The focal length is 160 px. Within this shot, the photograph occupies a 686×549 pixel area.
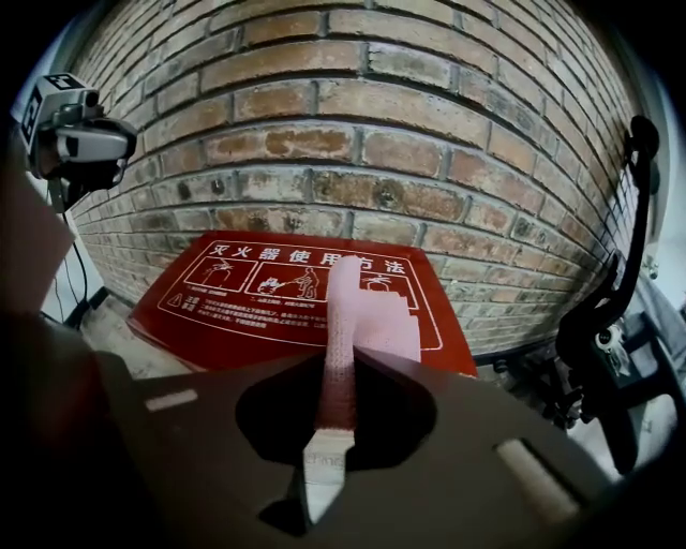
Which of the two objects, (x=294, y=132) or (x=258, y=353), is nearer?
(x=258, y=353)

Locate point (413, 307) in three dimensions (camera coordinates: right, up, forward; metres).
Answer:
(0.069, -0.038, 0.152)

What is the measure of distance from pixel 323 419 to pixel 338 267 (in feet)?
0.334

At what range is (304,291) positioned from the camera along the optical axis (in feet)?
0.509

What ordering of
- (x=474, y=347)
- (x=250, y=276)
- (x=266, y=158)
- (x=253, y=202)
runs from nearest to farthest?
(x=250, y=276) → (x=266, y=158) → (x=253, y=202) → (x=474, y=347)

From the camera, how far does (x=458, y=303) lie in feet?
1.136

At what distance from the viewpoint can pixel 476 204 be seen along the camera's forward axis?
21.0 cm

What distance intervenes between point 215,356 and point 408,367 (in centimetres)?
13.5

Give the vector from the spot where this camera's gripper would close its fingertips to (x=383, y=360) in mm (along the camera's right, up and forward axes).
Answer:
(28, 4, -28)

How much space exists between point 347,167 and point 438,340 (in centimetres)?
22.8

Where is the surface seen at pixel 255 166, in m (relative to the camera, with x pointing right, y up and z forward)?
(-0.129, 0.151, 0.196)

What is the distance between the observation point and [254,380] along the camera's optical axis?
0.172 ft

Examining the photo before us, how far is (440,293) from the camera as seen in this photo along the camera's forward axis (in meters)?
0.171

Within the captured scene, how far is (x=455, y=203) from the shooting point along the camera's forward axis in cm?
21.4

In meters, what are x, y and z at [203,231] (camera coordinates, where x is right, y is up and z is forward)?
(-0.282, 0.077, 0.259)

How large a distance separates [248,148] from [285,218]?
120 millimetres

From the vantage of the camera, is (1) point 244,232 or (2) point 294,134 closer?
(2) point 294,134

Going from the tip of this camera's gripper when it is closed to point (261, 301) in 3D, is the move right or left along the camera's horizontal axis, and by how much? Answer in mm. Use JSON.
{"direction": "left", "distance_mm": 71}

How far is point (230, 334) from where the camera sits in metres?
0.113

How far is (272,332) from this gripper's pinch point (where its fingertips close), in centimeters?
5.2

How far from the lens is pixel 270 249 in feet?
0.661

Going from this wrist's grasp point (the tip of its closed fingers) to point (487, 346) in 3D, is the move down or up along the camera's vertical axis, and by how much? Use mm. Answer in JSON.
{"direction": "down", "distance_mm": 266}

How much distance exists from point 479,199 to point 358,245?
0.215m

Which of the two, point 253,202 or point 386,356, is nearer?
point 386,356

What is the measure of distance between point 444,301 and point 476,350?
0.627 m

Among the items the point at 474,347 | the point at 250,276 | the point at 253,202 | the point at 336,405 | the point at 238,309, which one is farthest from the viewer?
the point at 474,347

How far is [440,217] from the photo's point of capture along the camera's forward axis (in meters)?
0.230
